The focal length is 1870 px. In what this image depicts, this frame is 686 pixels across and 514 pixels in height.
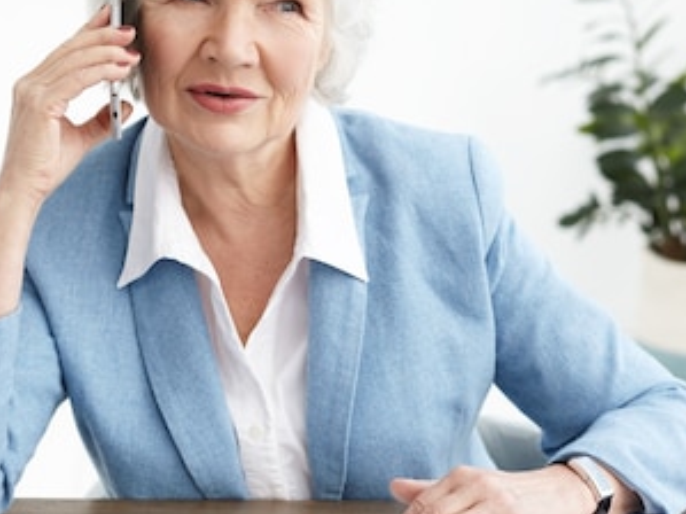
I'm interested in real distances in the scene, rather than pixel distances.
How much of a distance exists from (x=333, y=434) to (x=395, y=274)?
0.18 m

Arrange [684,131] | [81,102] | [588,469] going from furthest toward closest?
[81,102]
[684,131]
[588,469]

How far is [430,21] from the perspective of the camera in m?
5.08

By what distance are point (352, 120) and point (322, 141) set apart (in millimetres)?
81

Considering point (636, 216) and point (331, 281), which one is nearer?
point (331, 281)

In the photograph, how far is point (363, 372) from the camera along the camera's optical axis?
1976mm

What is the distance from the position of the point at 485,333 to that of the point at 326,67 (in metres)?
0.35

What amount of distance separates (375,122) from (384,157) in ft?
0.18

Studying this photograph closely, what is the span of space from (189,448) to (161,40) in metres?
0.42

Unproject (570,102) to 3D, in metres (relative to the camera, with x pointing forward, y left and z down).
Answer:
(5.08, -0.62, -0.42)

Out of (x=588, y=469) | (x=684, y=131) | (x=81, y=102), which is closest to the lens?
(x=588, y=469)

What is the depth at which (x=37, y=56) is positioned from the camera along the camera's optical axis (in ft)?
16.7

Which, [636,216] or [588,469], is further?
[636,216]

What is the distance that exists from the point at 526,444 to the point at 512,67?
297 cm

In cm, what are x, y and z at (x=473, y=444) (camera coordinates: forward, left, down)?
(213, -15, 21)

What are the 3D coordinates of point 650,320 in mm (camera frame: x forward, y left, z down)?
(4672, -769, 158)

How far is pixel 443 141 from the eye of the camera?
6.87 feet

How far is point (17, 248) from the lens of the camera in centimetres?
183

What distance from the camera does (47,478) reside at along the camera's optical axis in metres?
3.96

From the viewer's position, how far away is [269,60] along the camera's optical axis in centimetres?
194

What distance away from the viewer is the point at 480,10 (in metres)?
5.05

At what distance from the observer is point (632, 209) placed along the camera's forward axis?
5185 mm

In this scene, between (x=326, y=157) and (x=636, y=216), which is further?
(x=636, y=216)
